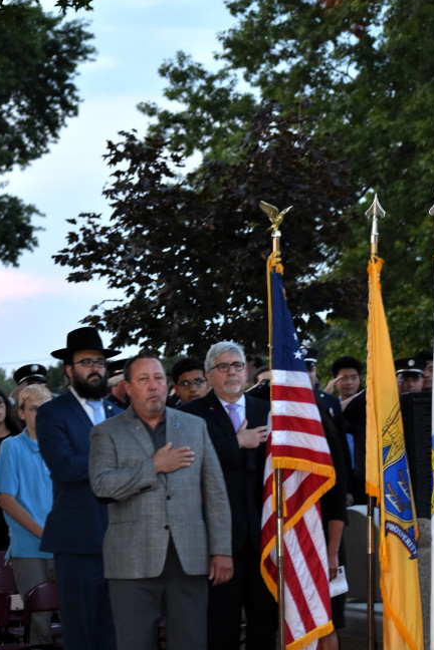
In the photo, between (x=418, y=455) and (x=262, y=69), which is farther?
(x=262, y=69)

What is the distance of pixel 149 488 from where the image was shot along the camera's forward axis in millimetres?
8209

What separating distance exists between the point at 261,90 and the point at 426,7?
17.0ft

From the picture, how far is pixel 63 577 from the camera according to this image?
905 cm

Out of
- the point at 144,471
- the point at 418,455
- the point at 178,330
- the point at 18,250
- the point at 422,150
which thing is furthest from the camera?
the point at 18,250

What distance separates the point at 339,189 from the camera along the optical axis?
51.8 ft

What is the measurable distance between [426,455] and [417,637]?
106 inches

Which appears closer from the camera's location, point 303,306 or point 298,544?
point 298,544

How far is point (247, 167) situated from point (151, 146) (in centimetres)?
105

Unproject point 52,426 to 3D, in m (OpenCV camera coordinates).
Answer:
(-0.98, 0.61, 9.20)

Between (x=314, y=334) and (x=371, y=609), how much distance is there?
35.2 feet

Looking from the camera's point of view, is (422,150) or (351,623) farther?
(422,150)

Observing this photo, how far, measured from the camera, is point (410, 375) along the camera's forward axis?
12796mm

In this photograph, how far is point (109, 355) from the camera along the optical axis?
9.51 meters

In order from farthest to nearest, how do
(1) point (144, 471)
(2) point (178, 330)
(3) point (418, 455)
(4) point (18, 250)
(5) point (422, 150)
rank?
(4) point (18, 250)
(5) point (422, 150)
(2) point (178, 330)
(3) point (418, 455)
(1) point (144, 471)

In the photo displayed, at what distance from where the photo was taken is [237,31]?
104 ft

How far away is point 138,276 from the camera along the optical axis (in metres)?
15.4

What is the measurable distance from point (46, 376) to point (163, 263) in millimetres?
2812

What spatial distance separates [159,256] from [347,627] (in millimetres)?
5308

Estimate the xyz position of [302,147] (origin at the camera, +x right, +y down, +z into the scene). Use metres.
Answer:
(0.89, -1.84, 15.98)

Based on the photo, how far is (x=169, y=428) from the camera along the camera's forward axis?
846 centimetres

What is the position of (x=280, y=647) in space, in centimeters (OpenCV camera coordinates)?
(33, 168, 795)

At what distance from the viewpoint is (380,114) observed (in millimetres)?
29168
